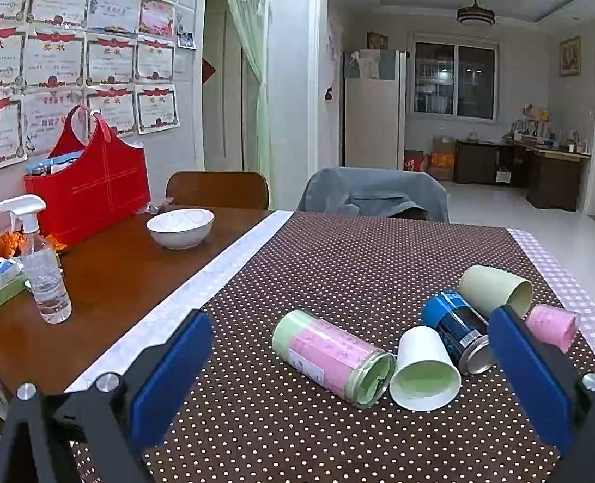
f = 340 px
Locate the pink-green tin and estimate the distance from the camera (m).
[333, 358], 0.33m
Depth of the point at [182, 341] from the viewer? A rough figure will do.
The depth is 0.10m.
Where in the image do you see the white paper cup, and how far from the camera (in m)?
[425, 377], 0.32m
Where in the image do you see a pale green cup, and how far from the camera (in m)?
[496, 290], 0.41m
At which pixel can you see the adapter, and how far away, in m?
I can't see the adapter here.
What distance is there between the point at [78, 135] and the point at [558, 224]? A rough figure will do.
Around 3.88m, point to point.
